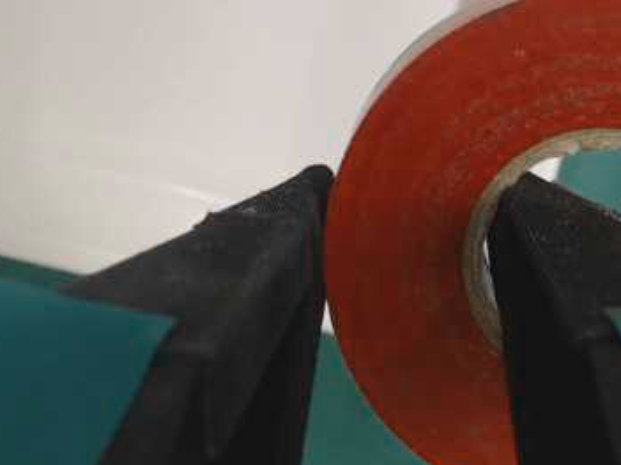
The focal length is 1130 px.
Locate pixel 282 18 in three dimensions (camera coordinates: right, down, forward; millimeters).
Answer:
(-10, -73, 382)

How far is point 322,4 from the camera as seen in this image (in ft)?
1.246

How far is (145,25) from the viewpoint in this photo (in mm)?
387

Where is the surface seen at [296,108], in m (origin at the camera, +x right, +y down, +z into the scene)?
(-0.005, -0.043, 0.388)

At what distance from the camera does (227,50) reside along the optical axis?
38.6cm

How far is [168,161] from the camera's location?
39.6 centimetres

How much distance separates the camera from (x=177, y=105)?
392 mm

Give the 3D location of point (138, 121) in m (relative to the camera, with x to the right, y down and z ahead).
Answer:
(-0.059, -0.039, 0.394)

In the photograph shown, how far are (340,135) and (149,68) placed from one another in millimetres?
70

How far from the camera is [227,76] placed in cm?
38.8

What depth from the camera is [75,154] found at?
0.399 meters

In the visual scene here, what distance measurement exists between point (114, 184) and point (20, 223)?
34mm

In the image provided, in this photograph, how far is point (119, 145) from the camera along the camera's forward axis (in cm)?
39.7

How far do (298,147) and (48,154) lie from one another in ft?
0.286

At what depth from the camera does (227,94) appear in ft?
1.277
